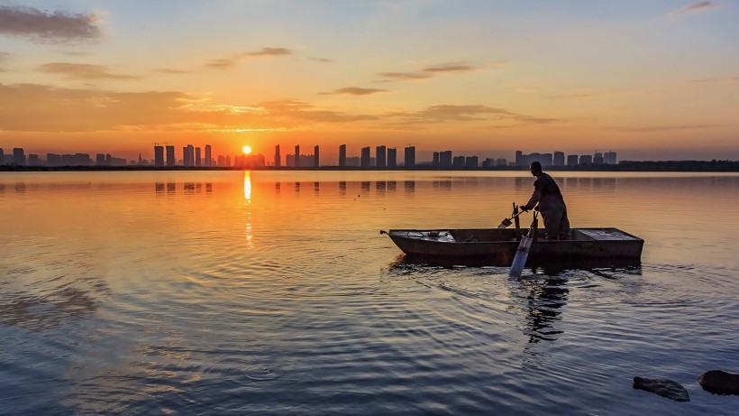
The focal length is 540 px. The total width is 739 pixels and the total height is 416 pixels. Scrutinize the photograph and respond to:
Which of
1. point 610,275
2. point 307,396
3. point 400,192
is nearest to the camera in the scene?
point 307,396

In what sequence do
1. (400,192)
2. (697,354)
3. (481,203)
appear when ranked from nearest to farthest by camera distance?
(697,354)
(481,203)
(400,192)

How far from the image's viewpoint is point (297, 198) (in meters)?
60.8

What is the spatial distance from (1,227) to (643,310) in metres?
32.0

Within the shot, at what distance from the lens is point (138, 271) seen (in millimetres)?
17891

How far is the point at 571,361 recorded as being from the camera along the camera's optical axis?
9.61 m

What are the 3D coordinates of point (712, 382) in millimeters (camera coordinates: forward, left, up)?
(8328, -5324, -2701)

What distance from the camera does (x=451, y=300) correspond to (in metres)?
13.9

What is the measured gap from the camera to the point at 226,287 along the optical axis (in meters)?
15.3

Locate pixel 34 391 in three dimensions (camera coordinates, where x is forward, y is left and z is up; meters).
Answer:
(8.36, 5.22, -2.85)

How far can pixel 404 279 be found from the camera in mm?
16656

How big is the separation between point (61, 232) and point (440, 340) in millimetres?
24977

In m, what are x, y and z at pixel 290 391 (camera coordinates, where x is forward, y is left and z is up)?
(8.31, 1.22, -2.84)

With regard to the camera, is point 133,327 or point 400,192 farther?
point 400,192

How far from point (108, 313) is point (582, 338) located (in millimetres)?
10627

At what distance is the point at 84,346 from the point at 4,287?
6875 millimetres

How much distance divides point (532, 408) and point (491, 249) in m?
11.2

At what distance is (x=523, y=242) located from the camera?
18.0 metres

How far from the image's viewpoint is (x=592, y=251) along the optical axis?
18953mm

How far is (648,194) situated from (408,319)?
208ft

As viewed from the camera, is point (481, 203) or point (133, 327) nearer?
point (133, 327)

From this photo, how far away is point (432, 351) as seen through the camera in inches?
395

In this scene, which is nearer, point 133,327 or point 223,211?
point 133,327
